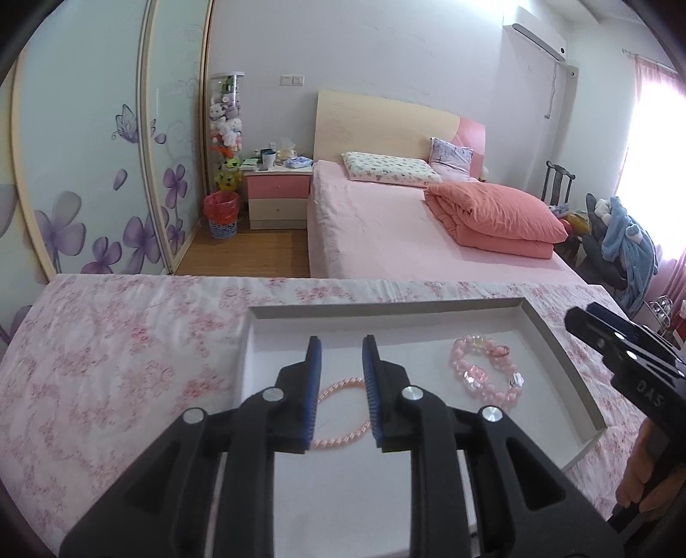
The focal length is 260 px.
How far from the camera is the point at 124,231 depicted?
88.5 centimetres

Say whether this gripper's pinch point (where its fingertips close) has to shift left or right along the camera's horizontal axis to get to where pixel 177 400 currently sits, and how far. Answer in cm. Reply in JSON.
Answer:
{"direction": "left", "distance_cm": 13.6}

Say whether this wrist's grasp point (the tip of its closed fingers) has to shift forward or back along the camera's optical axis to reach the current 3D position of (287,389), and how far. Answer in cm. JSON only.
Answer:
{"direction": "back", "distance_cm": 4.8}

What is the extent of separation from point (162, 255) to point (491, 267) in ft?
5.607

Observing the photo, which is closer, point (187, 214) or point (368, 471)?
point (368, 471)

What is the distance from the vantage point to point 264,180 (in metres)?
1.652

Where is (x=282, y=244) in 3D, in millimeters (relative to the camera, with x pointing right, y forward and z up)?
(-402, 1746, 242)

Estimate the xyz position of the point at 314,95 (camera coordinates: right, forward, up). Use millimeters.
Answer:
(-206, 1616, 1376)

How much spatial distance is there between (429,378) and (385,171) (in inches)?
62.26

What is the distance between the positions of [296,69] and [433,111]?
1120 mm

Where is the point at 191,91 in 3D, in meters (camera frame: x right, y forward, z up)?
(-1.027, 1.223, 1.280)

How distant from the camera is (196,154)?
5.146 feet

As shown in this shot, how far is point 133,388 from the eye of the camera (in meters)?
0.166

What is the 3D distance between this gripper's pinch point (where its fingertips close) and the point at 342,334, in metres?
0.115

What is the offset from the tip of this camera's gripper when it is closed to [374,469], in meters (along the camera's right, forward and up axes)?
(0.023, 0.022, -0.100)

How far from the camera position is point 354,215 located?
1192 millimetres

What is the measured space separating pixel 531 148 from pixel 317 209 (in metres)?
2.473

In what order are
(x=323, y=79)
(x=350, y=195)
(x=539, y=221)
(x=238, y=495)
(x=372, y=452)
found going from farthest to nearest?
1. (x=323, y=79)
2. (x=350, y=195)
3. (x=539, y=221)
4. (x=372, y=452)
5. (x=238, y=495)

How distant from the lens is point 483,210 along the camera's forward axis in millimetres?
992

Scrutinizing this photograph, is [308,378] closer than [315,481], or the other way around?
[308,378]

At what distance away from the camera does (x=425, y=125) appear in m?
1.779

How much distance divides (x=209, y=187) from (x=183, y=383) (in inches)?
81.91

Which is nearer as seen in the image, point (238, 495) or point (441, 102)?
point (238, 495)

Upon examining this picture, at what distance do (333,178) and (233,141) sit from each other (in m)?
0.795

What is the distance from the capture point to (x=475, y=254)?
1062 millimetres

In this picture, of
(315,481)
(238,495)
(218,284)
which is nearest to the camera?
(238,495)

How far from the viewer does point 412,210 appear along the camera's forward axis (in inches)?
52.35
